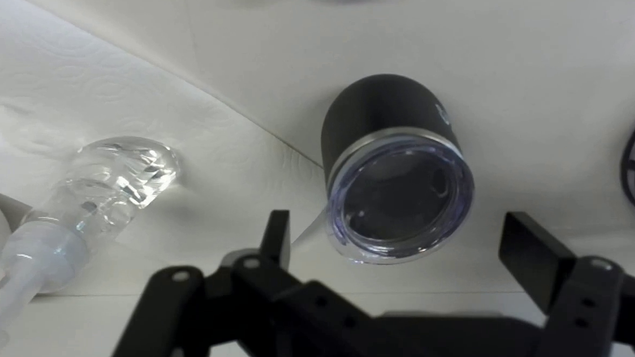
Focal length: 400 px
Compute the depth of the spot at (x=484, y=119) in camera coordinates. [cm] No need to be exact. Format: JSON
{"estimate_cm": 31}
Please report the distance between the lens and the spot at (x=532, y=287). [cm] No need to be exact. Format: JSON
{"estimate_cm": 14}
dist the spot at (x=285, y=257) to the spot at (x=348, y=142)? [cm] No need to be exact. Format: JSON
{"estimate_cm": 10}
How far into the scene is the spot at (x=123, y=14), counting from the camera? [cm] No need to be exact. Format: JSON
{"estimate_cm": 28}
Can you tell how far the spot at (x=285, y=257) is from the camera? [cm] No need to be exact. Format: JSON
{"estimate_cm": 14}
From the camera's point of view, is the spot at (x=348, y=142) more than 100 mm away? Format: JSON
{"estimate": true}
